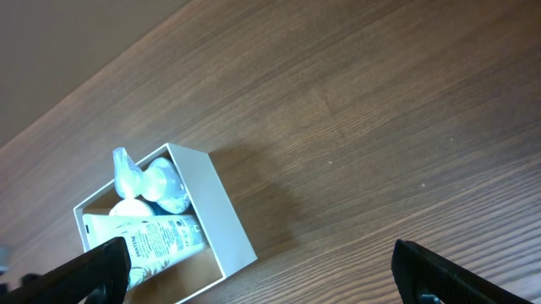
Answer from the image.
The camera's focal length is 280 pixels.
Q1. Give the depth of the surface at <384, 263> relative to the camera. Round it.
A1. 14 inches or so.

Q2. Not the pixel distance, the real one: how far is the surface at <121, 89> from the surface at <57, 208>? Round it.
A2. Roughly 11 inches.

Q3. Now determine: the surface at <36, 135> or the surface at <501, 46>, which is farther from the camera?
A3. Looks like the surface at <36, 135>.

